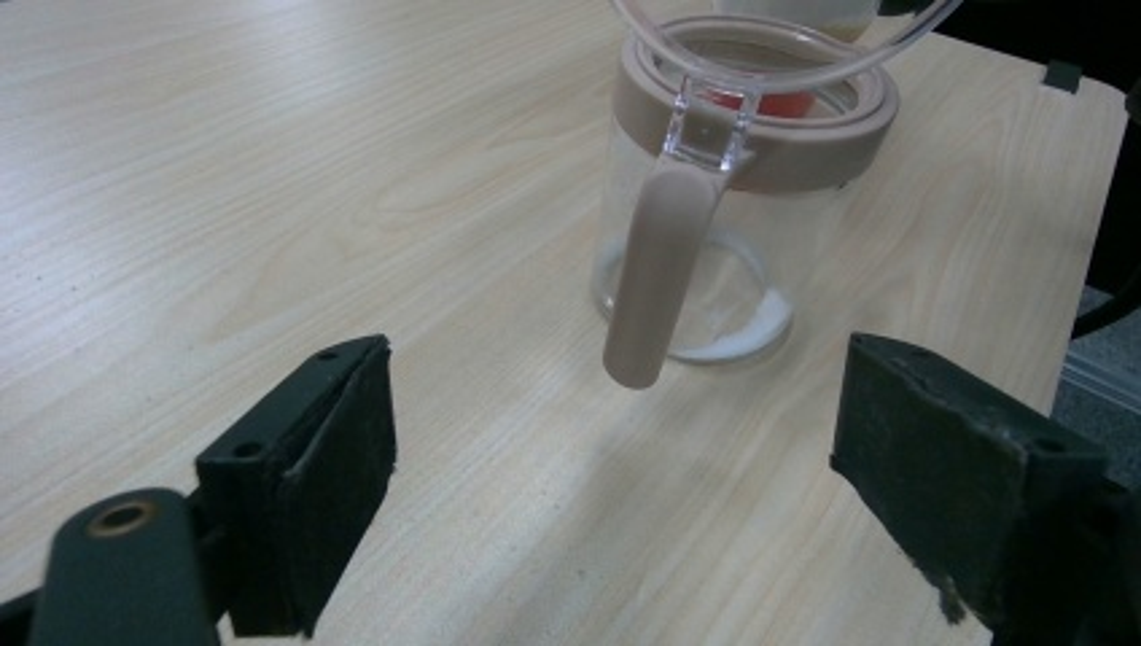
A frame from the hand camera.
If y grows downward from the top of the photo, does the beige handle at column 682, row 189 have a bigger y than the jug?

no

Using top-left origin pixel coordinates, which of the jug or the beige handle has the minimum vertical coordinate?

the beige handle

